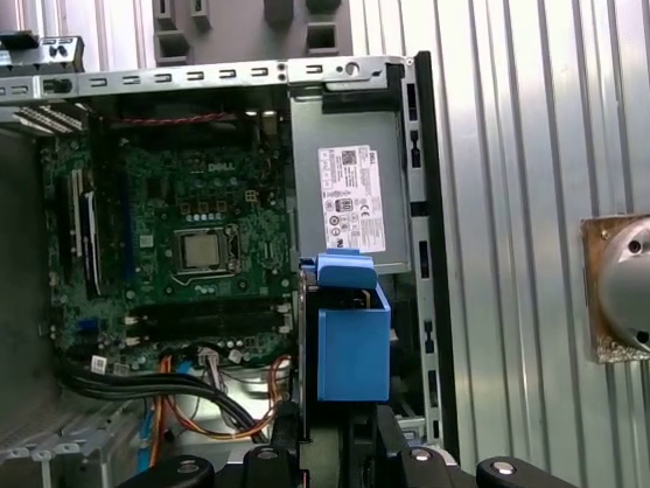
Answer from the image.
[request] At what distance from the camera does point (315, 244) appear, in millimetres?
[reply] 332mm
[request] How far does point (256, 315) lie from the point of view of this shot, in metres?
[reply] 0.465m
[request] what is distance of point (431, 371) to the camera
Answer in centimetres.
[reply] 32.9cm
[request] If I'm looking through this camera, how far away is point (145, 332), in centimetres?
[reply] 45.3cm
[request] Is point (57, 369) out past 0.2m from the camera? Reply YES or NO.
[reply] YES
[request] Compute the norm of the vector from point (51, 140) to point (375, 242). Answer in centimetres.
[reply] 34.7cm
